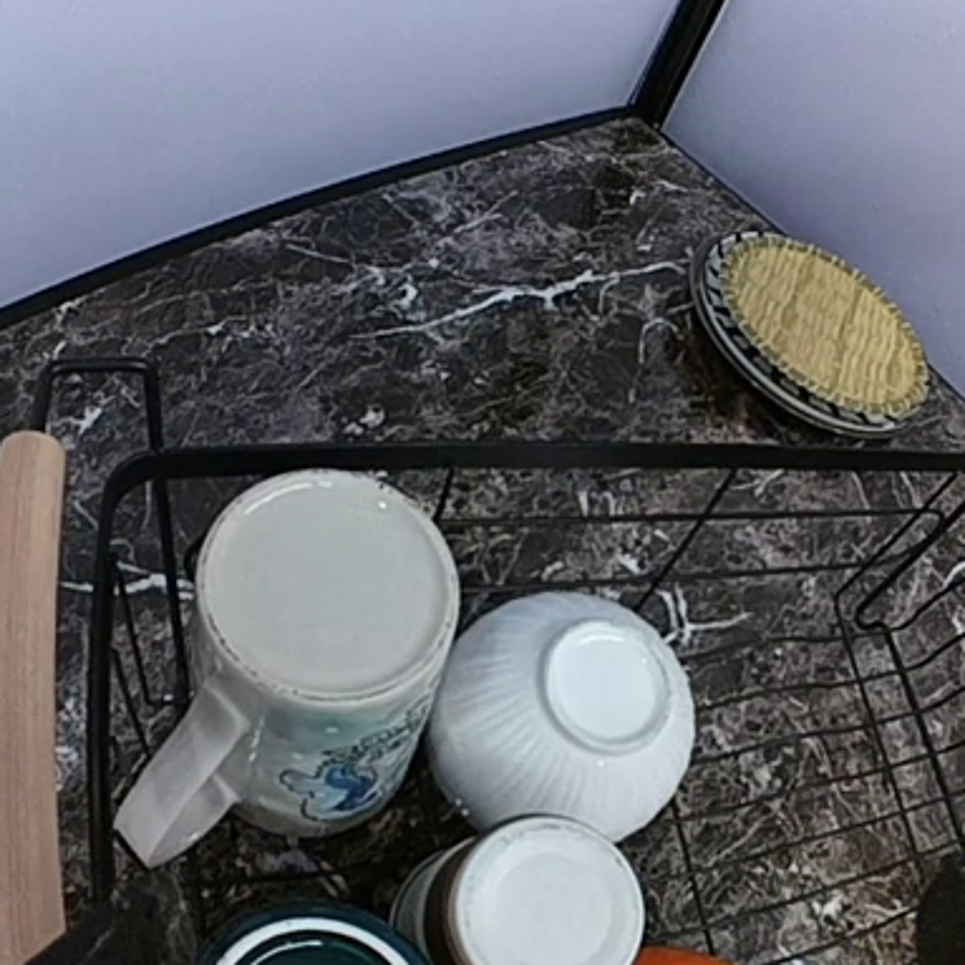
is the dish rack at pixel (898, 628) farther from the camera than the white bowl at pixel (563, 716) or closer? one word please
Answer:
farther
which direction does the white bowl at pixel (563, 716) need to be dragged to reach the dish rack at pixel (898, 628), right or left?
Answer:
right
